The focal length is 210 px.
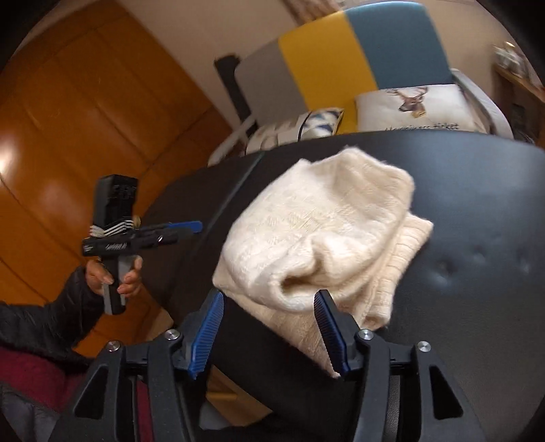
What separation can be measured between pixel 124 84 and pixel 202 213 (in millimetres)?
1258

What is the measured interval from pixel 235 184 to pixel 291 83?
2.366ft

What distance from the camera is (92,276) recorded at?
228 mm

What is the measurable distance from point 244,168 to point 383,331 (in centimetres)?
54.0

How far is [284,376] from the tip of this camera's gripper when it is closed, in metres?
0.144

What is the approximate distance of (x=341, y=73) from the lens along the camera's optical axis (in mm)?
674

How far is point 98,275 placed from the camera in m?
0.219

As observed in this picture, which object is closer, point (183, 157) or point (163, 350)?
point (163, 350)

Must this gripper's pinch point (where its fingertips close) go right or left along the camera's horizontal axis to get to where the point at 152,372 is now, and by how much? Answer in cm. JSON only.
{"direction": "left", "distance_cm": 4.3}

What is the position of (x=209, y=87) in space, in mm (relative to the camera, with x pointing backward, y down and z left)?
(-1311, -1179, 469)

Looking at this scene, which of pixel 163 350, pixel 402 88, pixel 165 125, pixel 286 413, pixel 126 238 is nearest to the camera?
pixel 163 350

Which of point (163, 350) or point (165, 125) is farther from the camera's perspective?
point (165, 125)

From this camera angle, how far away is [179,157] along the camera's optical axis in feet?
4.165

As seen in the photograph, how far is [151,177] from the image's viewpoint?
114.1 centimetres

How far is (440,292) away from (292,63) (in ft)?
3.534

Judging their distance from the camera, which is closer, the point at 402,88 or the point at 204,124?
the point at 402,88

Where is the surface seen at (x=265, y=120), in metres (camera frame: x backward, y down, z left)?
(-1.120, -0.685, 0.020)

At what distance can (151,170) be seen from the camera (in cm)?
113.6

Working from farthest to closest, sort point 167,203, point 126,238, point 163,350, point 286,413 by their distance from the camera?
point 167,203 > point 126,238 > point 286,413 > point 163,350

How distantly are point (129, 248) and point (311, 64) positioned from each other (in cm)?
101.7

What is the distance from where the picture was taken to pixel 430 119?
430 millimetres

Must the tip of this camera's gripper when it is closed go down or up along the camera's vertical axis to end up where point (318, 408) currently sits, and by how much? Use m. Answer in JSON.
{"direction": "down", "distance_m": 0.143}

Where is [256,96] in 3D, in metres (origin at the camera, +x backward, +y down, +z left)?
(-1.017, -0.804, 0.069)

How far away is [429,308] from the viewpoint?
159 millimetres

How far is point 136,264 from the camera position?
244 millimetres

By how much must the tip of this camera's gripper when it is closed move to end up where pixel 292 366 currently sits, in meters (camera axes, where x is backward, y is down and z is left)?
(-0.074, 0.112, -0.026)

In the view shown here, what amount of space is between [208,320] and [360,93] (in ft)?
3.258
